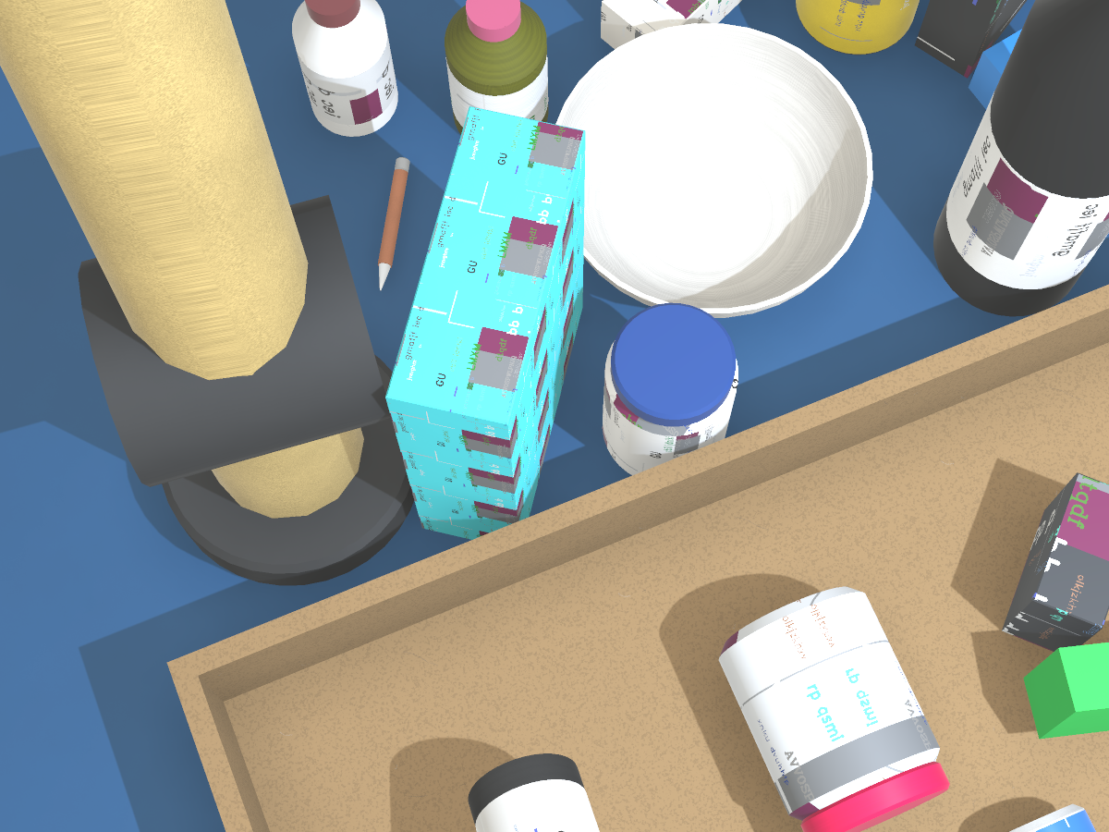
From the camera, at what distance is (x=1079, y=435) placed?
1036 millimetres

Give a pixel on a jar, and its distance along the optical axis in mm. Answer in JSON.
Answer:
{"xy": [667, 385], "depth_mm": 933}

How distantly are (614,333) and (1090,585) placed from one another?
0.303 meters

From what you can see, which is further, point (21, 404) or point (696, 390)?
point (21, 404)

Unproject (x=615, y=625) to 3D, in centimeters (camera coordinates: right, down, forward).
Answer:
(3.4, 11.5, 100.2)

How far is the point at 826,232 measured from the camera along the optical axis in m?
1.050

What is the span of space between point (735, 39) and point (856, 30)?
3.26 inches

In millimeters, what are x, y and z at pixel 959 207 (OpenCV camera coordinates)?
(224, -115, 1009)

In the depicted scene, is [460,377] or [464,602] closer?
[460,377]

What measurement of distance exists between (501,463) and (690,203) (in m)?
0.281

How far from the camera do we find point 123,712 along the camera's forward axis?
0.991 metres

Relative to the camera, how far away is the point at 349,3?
1.001 metres

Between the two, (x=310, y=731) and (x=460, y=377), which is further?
(x=310, y=731)

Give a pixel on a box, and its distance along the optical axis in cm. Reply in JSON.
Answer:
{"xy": [1066, 570], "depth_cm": 93.6}

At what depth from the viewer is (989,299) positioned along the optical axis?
105.0cm

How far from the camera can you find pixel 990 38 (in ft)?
3.591

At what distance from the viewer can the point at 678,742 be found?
3.216 feet

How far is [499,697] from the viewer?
989mm

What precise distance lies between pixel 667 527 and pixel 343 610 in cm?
19.6
